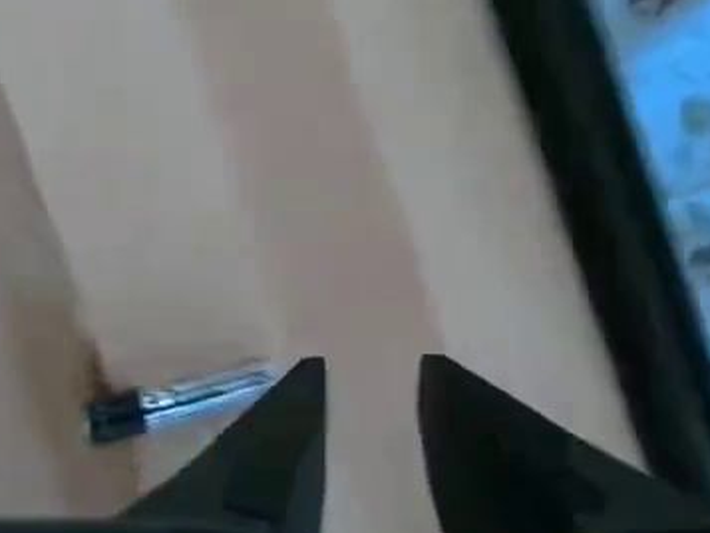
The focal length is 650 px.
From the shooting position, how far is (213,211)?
0.505 feet

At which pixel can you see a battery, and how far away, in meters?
(179, 398), 0.145 meters

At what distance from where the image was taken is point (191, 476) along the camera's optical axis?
0.065 m

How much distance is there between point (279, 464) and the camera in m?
0.068

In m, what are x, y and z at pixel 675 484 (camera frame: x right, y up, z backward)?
(0.093, -0.064, -0.193)

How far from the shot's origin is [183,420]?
0.144 m

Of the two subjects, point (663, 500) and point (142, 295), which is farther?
point (142, 295)

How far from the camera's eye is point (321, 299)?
0.162 meters

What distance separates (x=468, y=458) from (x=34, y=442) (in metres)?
0.095

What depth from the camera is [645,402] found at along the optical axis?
0.197 meters

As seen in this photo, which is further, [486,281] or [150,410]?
[486,281]

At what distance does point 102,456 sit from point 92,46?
0.092m

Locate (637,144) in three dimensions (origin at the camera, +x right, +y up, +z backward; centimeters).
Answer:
(7.9, 3.4, -18.8)

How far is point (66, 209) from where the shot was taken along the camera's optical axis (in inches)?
5.52

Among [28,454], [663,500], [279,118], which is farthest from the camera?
[279,118]

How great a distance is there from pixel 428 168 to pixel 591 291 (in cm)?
6.4

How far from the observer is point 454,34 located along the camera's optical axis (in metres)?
0.189

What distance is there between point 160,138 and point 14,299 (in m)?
0.049
